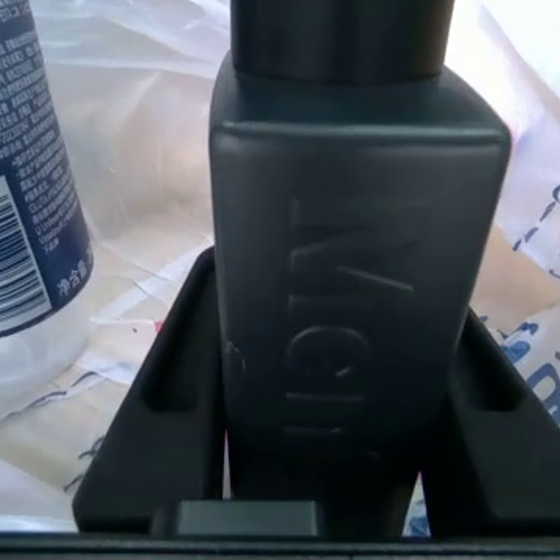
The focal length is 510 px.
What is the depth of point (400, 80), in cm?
6.3
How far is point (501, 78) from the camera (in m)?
0.174
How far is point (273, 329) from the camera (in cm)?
6.8
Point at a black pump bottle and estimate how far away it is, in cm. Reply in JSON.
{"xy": [360, 142], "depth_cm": 5.5}
